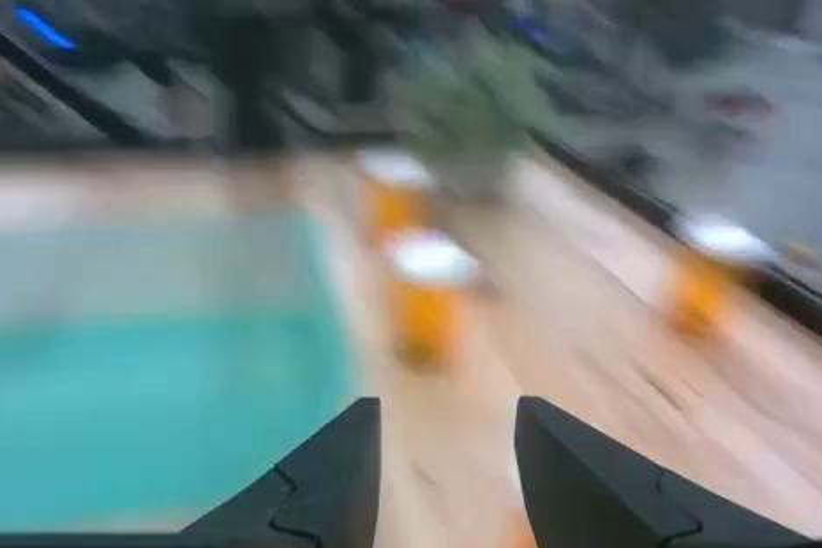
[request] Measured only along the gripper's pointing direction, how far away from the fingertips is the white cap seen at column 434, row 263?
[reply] 205 millimetres
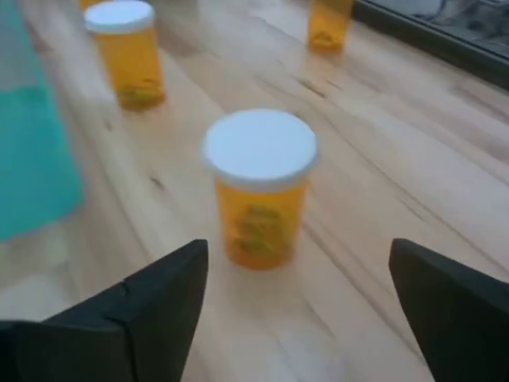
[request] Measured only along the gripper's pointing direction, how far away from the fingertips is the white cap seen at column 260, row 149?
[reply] 38 millimetres
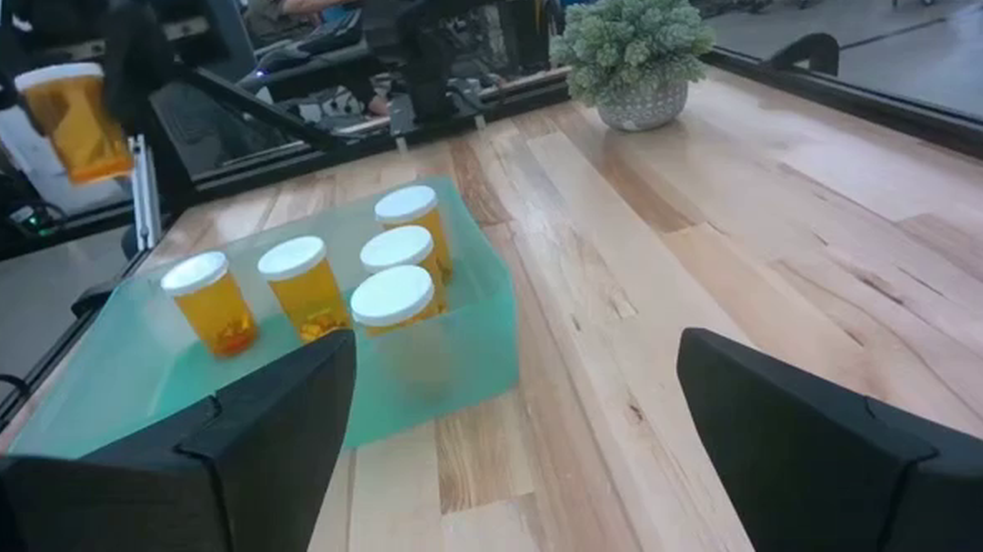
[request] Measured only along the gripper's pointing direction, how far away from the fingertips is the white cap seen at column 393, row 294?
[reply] 155 millimetres
